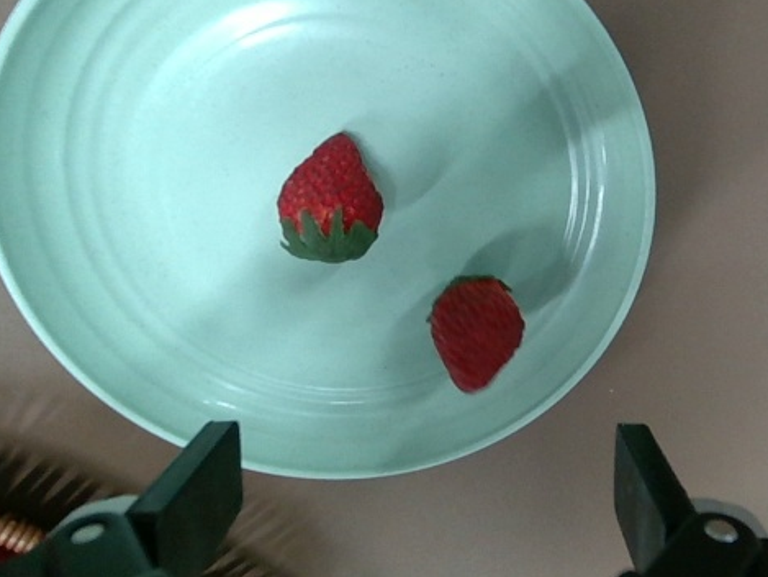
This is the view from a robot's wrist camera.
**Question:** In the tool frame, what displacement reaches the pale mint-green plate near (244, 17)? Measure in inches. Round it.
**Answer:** left 2 in / up 4 in / forward 1 in

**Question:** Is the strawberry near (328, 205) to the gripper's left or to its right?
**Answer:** left

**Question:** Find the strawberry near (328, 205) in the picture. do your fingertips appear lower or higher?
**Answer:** lower

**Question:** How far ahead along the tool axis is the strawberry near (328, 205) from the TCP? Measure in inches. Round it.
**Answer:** approx. 1 in

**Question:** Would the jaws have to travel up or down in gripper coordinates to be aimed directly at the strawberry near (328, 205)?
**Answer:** up

